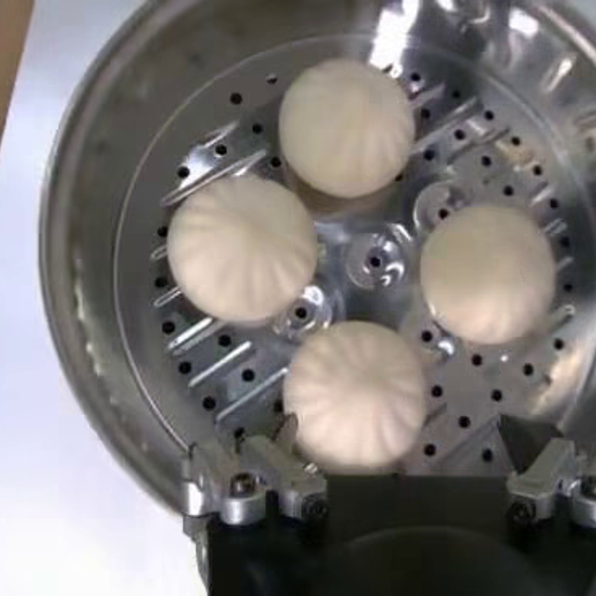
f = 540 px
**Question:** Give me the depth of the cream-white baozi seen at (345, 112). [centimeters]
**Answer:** Approx. 26.8 cm.

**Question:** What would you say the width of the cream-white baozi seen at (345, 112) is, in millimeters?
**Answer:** Approx. 70 mm.

